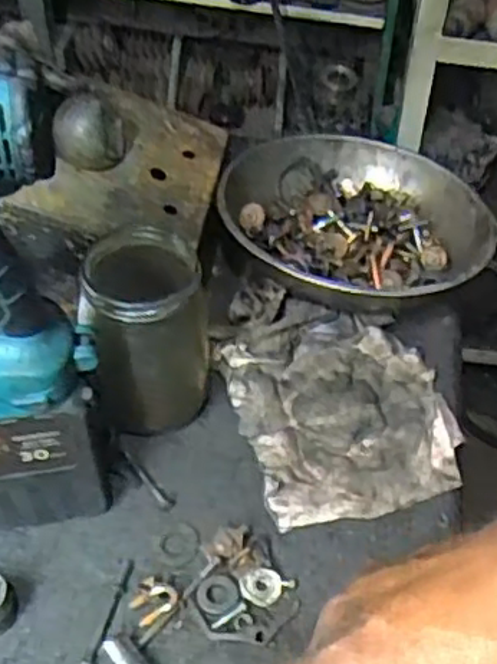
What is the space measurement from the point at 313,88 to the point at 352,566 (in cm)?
116.4

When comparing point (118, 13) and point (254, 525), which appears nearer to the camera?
point (254, 525)

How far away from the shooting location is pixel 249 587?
0.554m

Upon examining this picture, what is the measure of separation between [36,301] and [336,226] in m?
0.353

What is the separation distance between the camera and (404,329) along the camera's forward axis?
2.336 feet

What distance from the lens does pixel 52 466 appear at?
21.15 inches

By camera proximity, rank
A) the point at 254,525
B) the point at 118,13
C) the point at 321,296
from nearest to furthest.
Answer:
1. the point at 254,525
2. the point at 321,296
3. the point at 118,13

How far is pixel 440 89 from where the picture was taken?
1.315 meters

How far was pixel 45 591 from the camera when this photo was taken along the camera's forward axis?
1.838 ft

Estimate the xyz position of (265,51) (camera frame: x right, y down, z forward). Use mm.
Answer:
(36, -552, 1675)

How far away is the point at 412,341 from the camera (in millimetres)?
710

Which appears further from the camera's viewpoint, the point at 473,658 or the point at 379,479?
the point at 379,479

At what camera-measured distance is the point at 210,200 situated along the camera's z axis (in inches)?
28.39

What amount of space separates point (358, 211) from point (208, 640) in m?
0.420

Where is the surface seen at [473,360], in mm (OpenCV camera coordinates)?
(464, 58, 1671)

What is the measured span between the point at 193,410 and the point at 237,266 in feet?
0.555

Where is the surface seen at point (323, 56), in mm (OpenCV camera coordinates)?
(144, -512, 1576)

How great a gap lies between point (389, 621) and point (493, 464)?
1412 millimetres

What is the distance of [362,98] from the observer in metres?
1.582

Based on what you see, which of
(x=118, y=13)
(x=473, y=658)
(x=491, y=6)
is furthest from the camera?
(x=118, y=13)

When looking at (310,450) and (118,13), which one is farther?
(118,13)

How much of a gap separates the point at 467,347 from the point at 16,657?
1.271 metres

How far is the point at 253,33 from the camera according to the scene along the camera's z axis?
1.617 m
